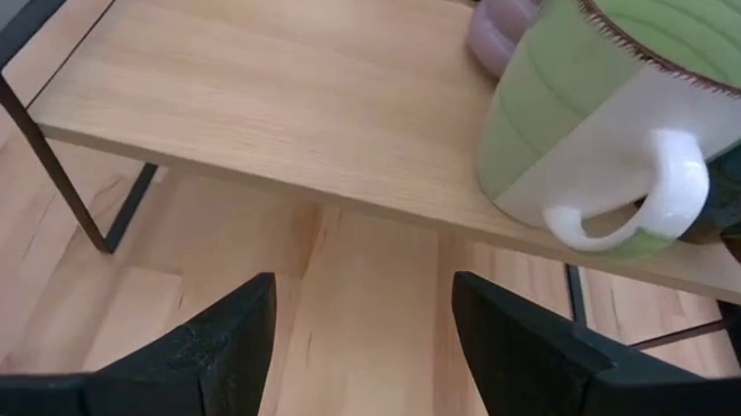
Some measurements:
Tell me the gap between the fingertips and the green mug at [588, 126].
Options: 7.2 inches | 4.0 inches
4.0 inches
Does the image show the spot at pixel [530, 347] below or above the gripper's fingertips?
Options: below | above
below
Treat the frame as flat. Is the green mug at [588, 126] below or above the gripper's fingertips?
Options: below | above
above
